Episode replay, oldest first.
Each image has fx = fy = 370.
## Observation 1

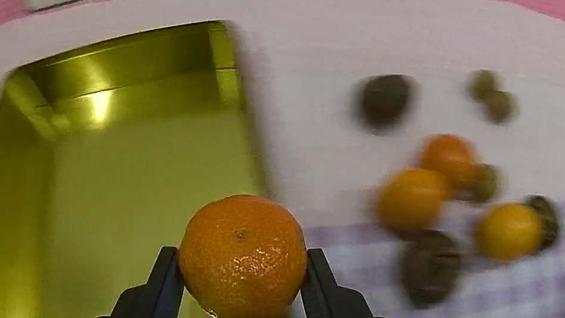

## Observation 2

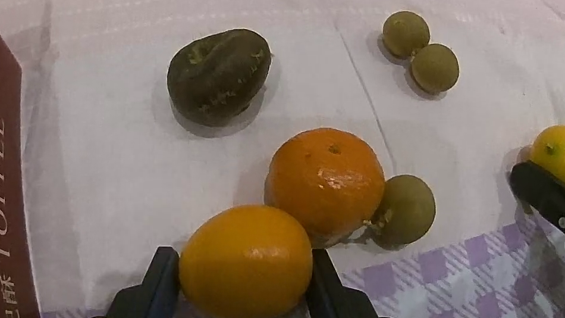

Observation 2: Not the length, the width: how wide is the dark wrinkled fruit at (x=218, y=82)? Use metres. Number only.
0.039
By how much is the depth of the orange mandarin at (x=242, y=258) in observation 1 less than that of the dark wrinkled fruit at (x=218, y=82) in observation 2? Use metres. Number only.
0.027
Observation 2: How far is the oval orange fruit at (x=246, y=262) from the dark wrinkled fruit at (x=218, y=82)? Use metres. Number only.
0.063
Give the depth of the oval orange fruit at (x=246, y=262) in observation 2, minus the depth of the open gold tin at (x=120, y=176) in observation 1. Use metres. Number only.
-0.136
